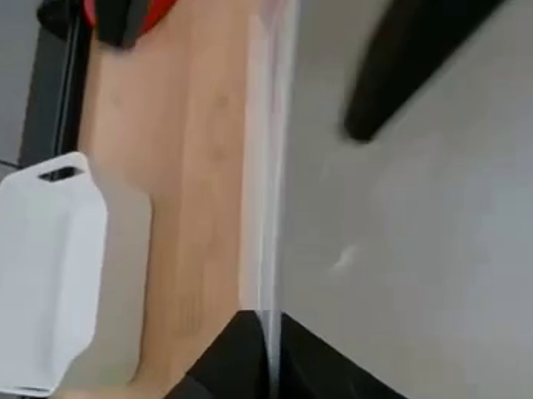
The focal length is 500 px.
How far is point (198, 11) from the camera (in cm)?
48.1
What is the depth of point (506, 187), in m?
0.17
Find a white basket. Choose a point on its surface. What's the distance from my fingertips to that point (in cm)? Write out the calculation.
Where the fingertips would meet: at (271, 334), depth ≈ 11.0 cm
White basket: at (62, 287), depth ≈ 50.1 cm
Ahead = object depth − fingertip depth = 50.1 − 11.0 = 39.1 cm
Right of the fingertips ≈ -17.4 cm
Down from the fingertips ≈ 2.2 cm
Distance = √(ahead² + right² + down²) = √(39.1² + (-17.4)² + 2.2²) = 42.9 cm
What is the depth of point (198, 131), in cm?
44.5
